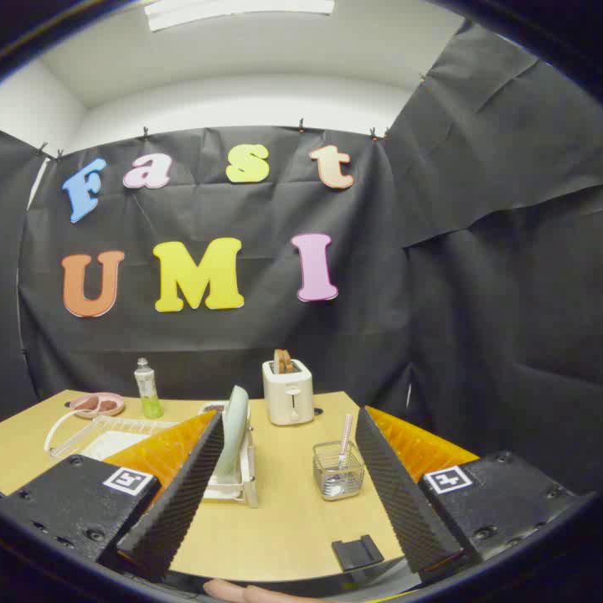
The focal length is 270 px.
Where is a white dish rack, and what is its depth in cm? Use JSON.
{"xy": [116, 435], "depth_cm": 50.2}
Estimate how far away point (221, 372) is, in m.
0.964
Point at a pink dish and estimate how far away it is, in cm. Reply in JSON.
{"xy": [96, 404], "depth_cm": 67.6}
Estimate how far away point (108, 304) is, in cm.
87.2
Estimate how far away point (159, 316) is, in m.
0.924
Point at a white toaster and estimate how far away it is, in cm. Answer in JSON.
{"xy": [287, 389], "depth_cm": 67.3}
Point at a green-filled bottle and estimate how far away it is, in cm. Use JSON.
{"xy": [147, 388], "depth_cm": 67.8}
